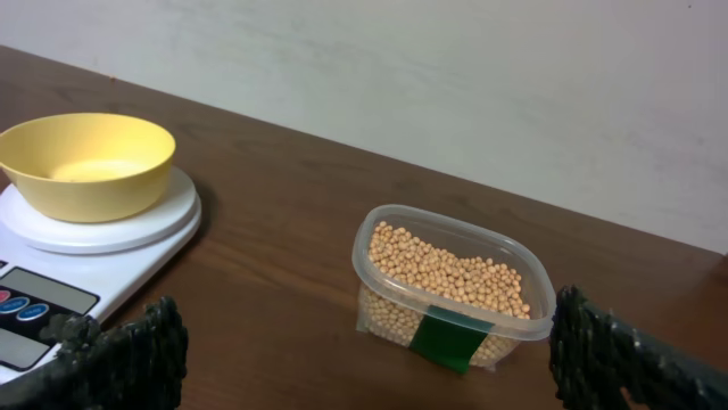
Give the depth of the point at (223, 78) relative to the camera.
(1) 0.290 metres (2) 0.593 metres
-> (2)
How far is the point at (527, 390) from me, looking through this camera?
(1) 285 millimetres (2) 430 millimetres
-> (1)
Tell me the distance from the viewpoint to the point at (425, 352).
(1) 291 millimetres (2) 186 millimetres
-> (1)
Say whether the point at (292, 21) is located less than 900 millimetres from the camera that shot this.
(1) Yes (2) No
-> (1)
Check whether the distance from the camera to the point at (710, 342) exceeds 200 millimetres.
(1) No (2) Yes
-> (2)
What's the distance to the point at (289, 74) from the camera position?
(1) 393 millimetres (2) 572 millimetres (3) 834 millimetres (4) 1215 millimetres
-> (2)
